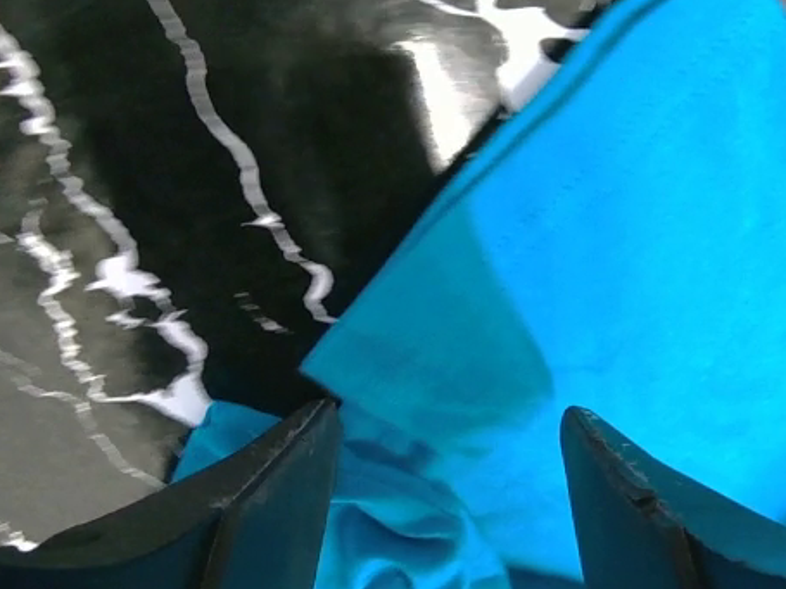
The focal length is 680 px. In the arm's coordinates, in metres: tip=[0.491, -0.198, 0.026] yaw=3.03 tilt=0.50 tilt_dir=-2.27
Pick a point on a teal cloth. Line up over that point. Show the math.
Teal cloth: pixel (671, 253)
Where the gripper would land: (442, 409)
Gap right in the image ~ 0.053 m
Gap up in the image ~ 0.033 m
Image right, in the arm's axes = (cos(yaw), sin(yaw)) = (cos(3.03), sin(3.03)) = (-0.994, 0.111)
Image up, in the arm's axes = (-sin(yaw), cos(yaw)) = (-0.111, -0.994)
Move = gap right * image right + gap up * image up = 0.053 * (-0.994, 0.111) + 0.033 * (-0.111, -0.994) = (-0.056, -0.027) m
New position = tip + move = (0.491, -0.198) + (-0.056, -0.027) = (0.435, -0.225) m
Length of the move = sqrt((-0.056)**2 + (-0.027)**2) = 0.062 m
Lined up before moving (within 0.02 m)? 0.062 >= 0.02, so no
